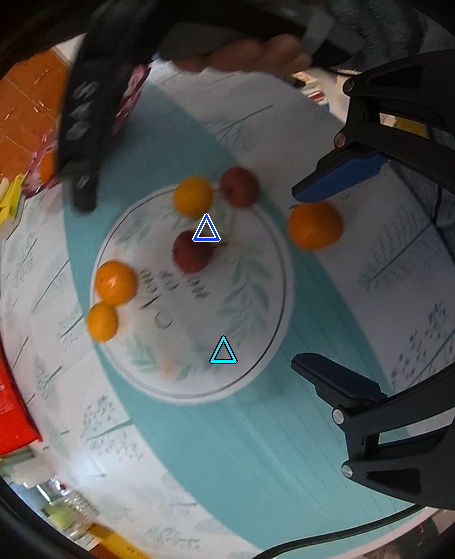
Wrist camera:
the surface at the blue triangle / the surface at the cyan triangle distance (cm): 10.2
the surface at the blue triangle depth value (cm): 18.0
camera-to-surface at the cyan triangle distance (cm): 16.2
